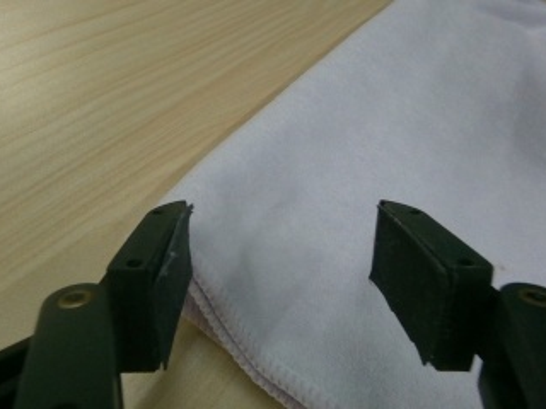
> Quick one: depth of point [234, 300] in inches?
4.4in
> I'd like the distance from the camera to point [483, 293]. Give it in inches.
2.8in
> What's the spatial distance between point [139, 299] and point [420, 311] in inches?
2.3in
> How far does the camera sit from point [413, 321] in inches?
3.3in
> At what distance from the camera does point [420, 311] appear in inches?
3.2in
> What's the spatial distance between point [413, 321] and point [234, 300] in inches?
2.0in
